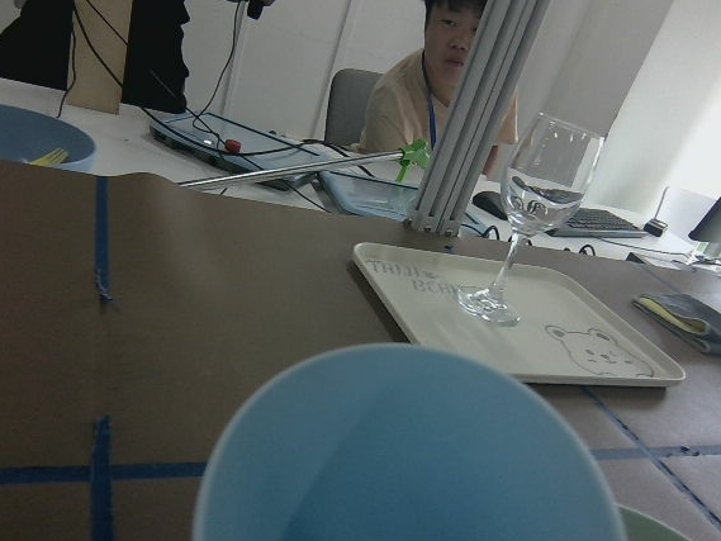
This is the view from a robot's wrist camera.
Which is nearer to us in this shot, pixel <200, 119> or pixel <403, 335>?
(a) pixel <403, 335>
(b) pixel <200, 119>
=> a
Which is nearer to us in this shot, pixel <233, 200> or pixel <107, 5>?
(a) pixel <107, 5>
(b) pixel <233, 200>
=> b
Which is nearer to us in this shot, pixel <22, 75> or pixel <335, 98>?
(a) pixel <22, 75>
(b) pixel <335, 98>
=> a
